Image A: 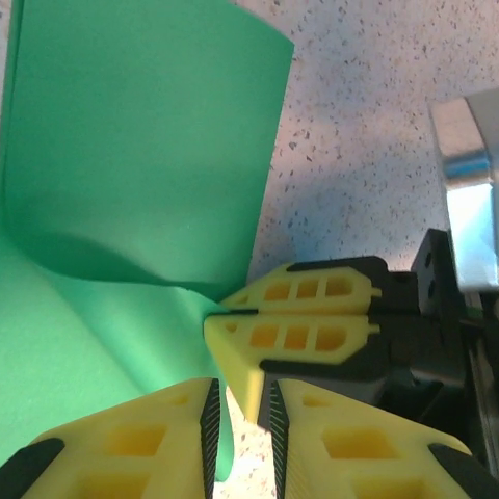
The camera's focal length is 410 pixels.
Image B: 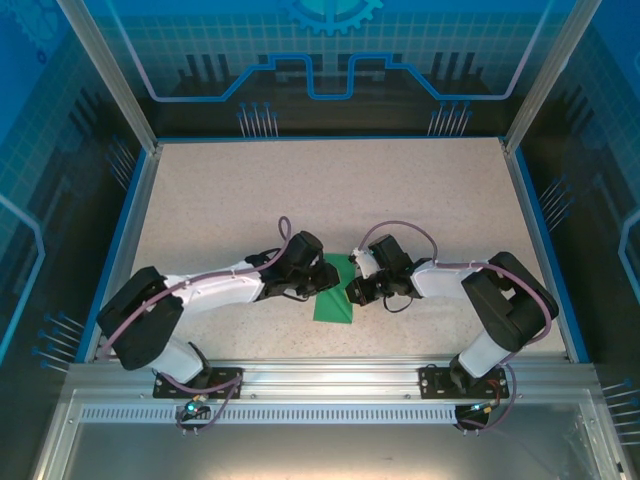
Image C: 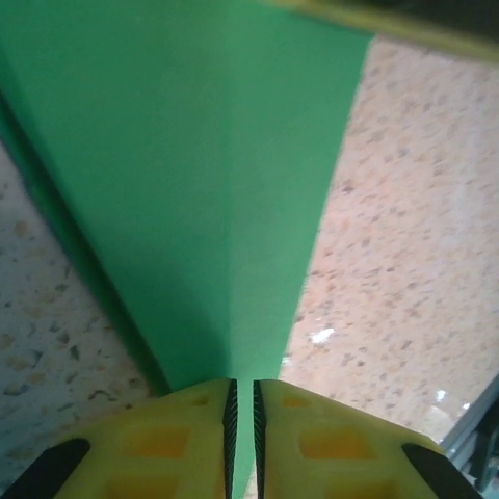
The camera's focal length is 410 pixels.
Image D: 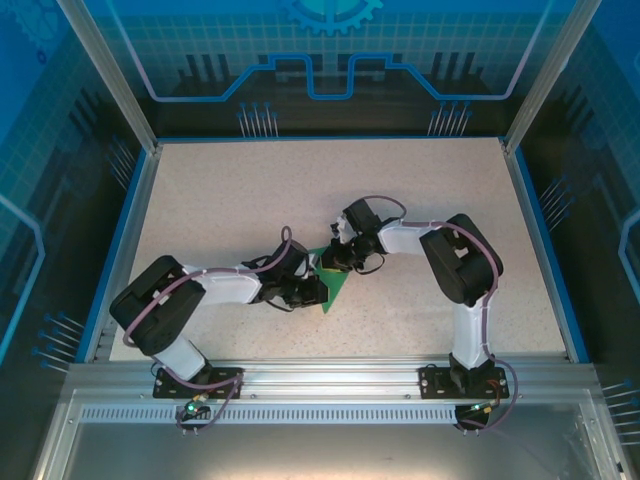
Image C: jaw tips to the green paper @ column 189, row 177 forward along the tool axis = 12 mm
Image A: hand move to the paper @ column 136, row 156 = left 37 mm, then up 39 mm, then forward 65 mm
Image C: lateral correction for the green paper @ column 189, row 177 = left
